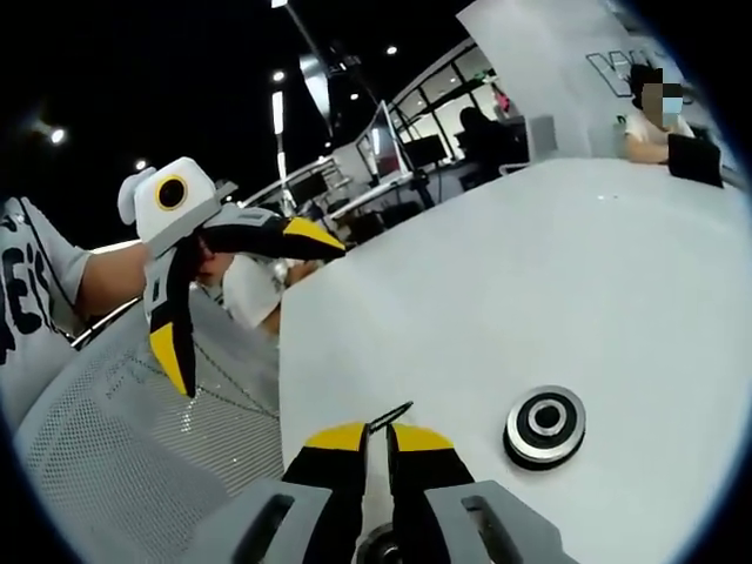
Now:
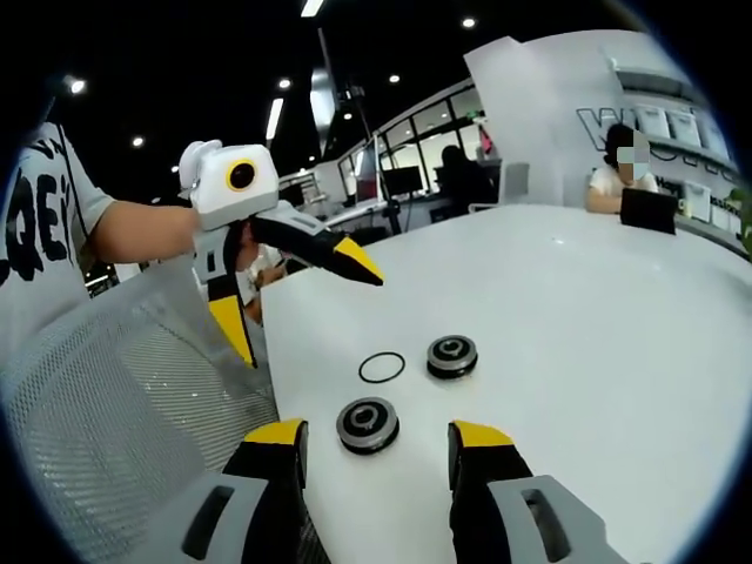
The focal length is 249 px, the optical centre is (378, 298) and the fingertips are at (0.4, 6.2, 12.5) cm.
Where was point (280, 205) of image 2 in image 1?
[225, 207]
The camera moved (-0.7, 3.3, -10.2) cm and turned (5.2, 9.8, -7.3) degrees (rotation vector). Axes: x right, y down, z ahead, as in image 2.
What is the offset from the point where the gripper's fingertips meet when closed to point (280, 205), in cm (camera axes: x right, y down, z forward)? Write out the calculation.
Match in image 1: (225, 207)
Lens distortion: large, but it mostly cancels out here
With the camera's turn undone = (225, 207) rotated by (-5.2, -9.8, 7.3) degrees = (179, 199)
Parallax in x = 179 − 280 = -101 px
Pixels from centre = 179 − 378 = -199 px
Depth = (focal length × move right − pixels from centre × move ahead) / parallax = (249 × (-0.7) − (-199) × (-10.2)) / (-101) = (-174.3 − 2029.8) / (-101) = -2204.1 / (-101) = 21.8 cm
Right of the camera ≈ -9.6 cm
Down from the camera ≈ -9.2 cm
From the fingertips = (right, down, depth) − fingertips = (-9.6, -9.2, 21.8) − (0.4, 6.2, 12.5) = (-10.0, -15.4, 9.3) cm
If I closed now, would that point be between the fingertips? no
